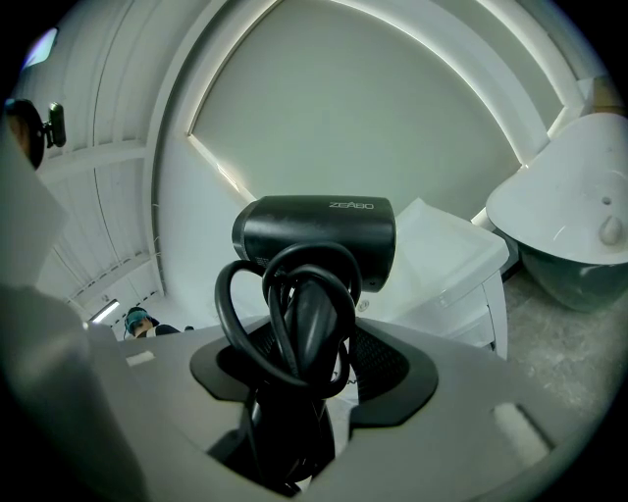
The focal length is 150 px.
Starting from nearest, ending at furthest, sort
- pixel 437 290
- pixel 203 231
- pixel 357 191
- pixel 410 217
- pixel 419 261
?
1. pixel 437 290
2. pixel 419 261
3. pixel 410 217
4. pixel 357 191
5. pixel 203 231

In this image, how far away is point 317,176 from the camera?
80.2 cm

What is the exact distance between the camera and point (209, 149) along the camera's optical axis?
918 mm

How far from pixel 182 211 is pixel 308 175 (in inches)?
40.98

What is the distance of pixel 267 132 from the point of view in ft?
2.51

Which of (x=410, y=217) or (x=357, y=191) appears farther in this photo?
(x=357, y=191)

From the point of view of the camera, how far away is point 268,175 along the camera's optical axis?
2.886ft

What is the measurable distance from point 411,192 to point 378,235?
0.80m

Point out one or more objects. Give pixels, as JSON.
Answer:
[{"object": "cord", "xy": [246, 324]}]

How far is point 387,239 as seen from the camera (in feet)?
0.33

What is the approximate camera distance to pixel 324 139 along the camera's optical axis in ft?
2.31

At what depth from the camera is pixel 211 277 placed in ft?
3.18

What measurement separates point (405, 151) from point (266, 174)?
824mm

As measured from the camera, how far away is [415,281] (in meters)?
0.41

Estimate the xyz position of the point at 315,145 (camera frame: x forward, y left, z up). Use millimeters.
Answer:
(731, -2, 568)

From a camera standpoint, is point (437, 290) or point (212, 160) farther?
point (212, 160)

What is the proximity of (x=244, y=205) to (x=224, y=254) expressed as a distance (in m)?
0.37

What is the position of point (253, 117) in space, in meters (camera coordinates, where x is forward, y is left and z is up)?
(0.738, 0.400, 0.849)
